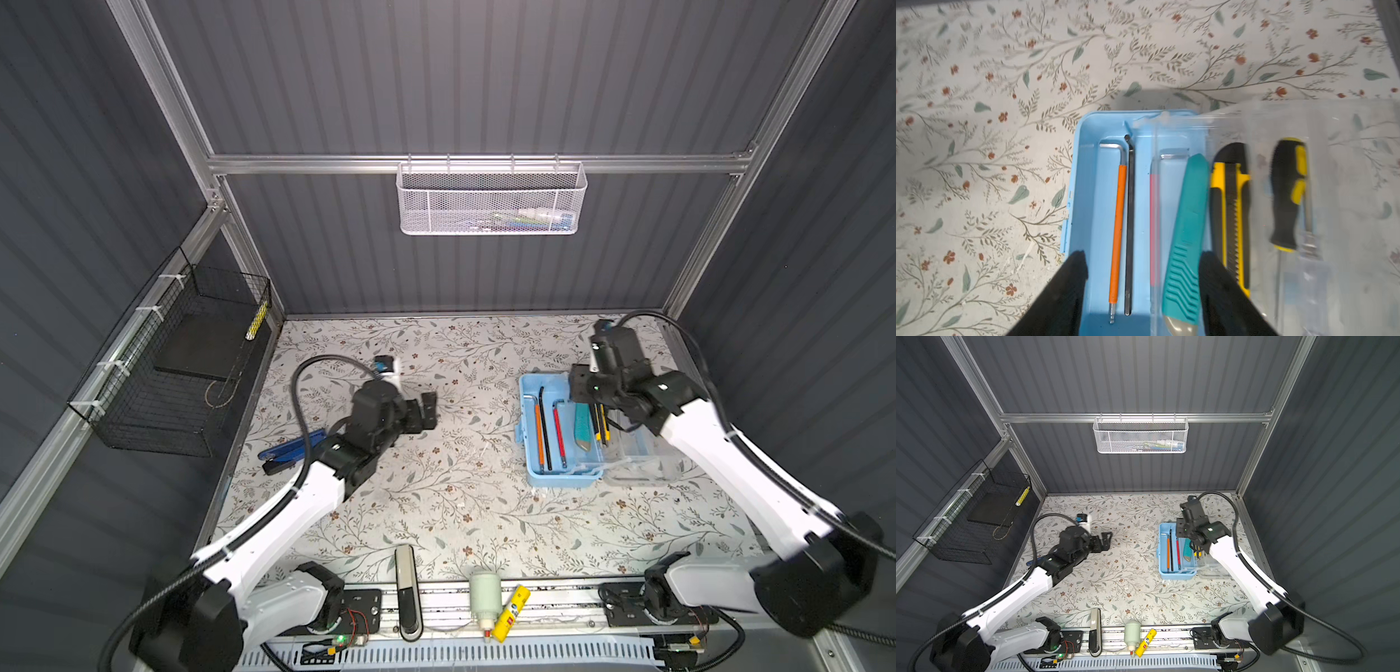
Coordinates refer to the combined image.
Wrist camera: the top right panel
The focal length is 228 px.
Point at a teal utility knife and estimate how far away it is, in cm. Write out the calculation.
Pixel: (1187, 241)
Opposite edges: (1170, 246), (1202, 249)
Size in pixels = sqrt((1202 - 1170)^2 + (249 - 246)^2) = 32 px
Actual size ≈ 2.9 cm
Depth = focal length * actual size / size in pixels = 228 * 2.9 / 32 = 20.7 cm
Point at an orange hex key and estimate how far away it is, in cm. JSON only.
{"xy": [1117, 235], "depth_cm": 29.9}
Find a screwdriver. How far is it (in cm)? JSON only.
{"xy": [1286, 193], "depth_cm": 17.8}
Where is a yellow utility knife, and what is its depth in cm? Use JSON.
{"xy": [1230, 217], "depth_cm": 21.4}
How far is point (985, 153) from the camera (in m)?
0.359
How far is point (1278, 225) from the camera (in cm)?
17.8
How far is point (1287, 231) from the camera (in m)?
0.175
